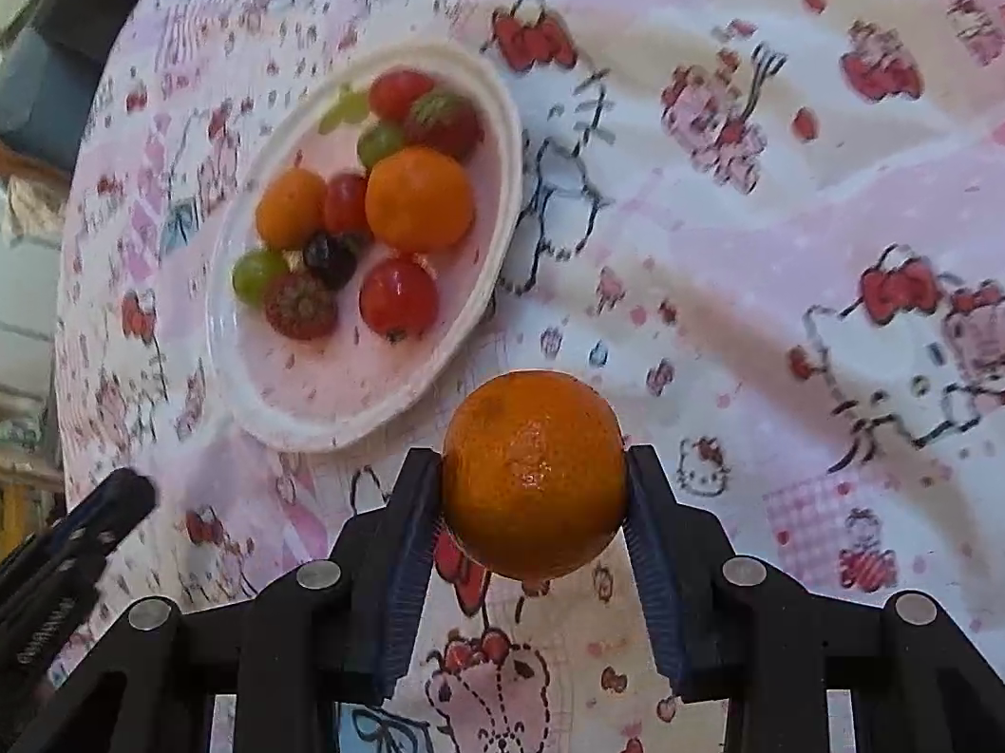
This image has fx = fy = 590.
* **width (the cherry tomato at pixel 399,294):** 3.2 cm
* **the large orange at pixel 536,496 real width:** 3.5 cm
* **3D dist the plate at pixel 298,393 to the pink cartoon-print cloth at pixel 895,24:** 28.4 cm
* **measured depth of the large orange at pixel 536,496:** 10.0 cm
